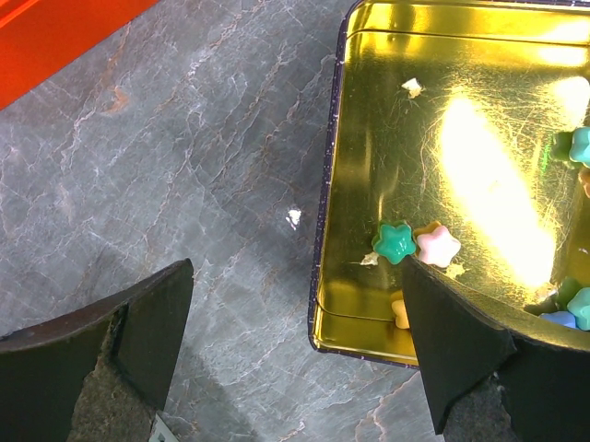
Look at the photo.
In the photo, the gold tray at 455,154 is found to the right of the gripper.
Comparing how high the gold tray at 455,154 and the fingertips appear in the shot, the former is higher.
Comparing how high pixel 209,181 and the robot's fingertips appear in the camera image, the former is higher.
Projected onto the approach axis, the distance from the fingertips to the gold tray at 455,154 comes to 0.080 m.
